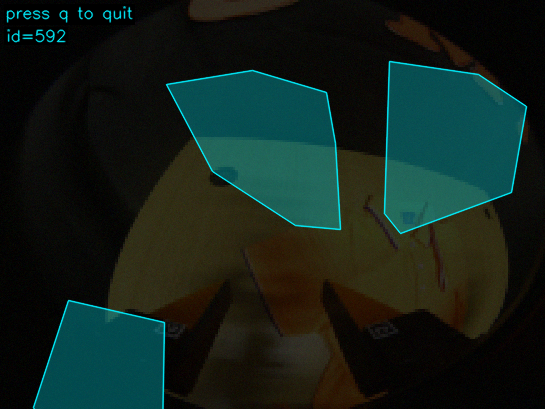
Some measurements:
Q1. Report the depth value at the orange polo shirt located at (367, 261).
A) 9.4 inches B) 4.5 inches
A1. A

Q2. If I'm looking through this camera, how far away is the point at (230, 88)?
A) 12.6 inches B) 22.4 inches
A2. A

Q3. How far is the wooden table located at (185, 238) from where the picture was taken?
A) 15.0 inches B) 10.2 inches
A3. B

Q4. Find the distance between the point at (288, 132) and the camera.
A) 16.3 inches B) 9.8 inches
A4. A

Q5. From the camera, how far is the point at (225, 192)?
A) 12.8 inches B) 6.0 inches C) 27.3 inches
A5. A

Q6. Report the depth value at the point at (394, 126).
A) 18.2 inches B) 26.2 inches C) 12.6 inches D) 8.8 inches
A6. C

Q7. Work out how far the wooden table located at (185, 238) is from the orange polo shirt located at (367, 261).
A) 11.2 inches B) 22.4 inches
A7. A

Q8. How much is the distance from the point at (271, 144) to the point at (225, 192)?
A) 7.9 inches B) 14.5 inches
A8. A

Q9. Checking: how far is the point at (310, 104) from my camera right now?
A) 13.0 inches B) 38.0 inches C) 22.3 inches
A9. A

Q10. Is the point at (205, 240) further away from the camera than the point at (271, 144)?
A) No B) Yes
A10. A

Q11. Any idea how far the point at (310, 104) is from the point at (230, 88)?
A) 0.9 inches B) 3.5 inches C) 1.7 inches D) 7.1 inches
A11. D

